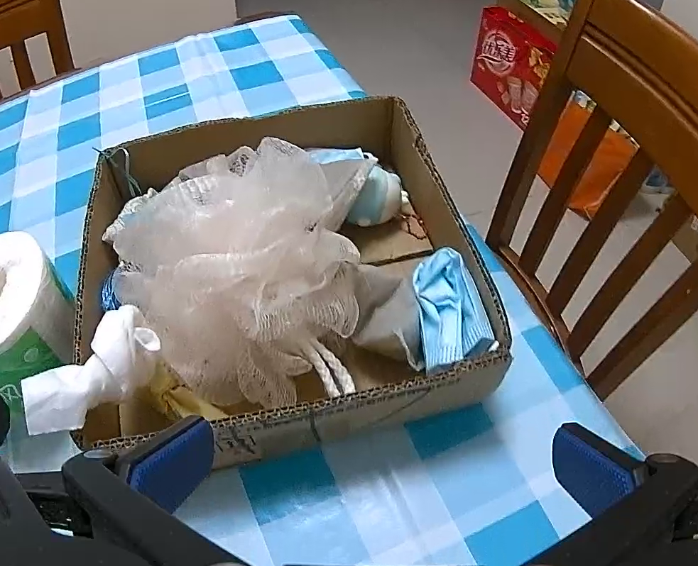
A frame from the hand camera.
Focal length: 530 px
Which is nearest the camera out of the blue face mask at (450,313) and the crumpled white tissue at (99,369)?
a. the crumpled white tissue b. the blue face mask
a. the crumpled white tissue
Which is nearest the camera out of point (189,71) and point (355,488)?
a. point (355,488) b. point (189,71)
a. point (355,488)
Which is nearest the camera out of point (418,232) and the open cardboard box at (368,412)?
a. the open cardboard box at (368,412) b. point (418,232)
a. the open cardboard box at (368,412)
Which is nearest the camera out of point (258,77) and the small pale blue plush toy at (379,196)?
a. the small pale blue plush toy at (379,196) b. point (258,77)
a. the small pale blue plush toy at (379,196)
